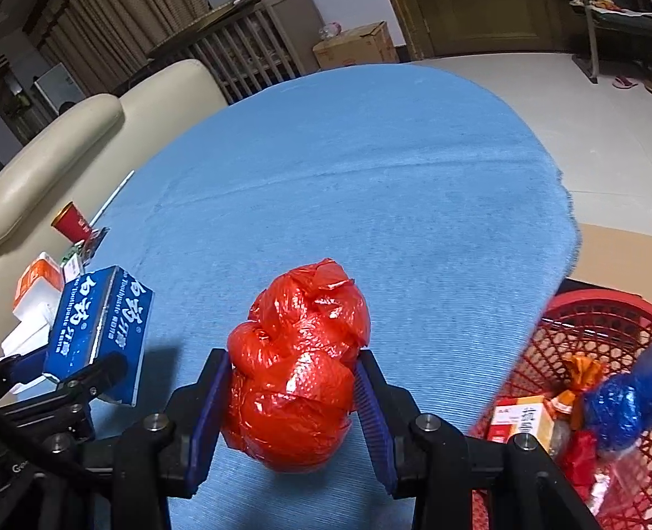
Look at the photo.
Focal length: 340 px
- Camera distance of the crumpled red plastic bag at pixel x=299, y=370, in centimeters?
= 10.0
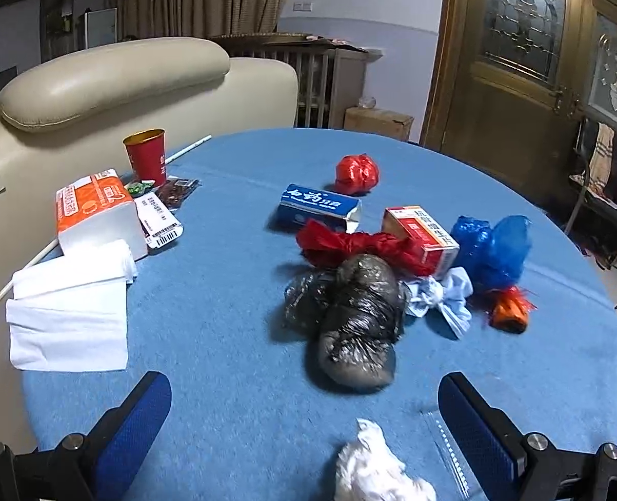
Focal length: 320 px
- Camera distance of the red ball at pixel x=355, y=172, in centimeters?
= 42.9
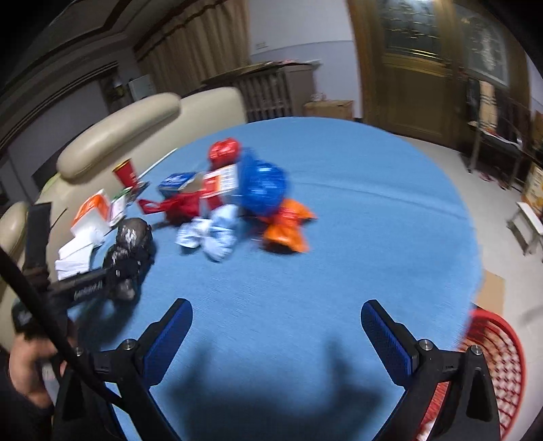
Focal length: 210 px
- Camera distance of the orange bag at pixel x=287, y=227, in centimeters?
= 22.1
